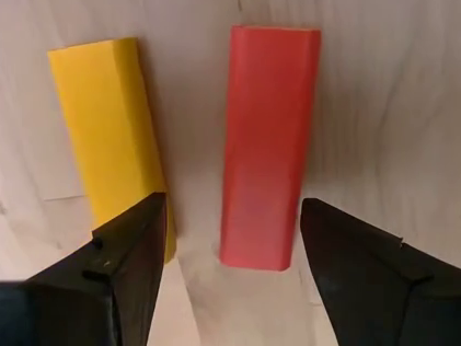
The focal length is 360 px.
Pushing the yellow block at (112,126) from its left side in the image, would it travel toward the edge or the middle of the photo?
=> the middle
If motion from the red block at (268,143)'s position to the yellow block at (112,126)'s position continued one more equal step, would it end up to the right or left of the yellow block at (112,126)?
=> left
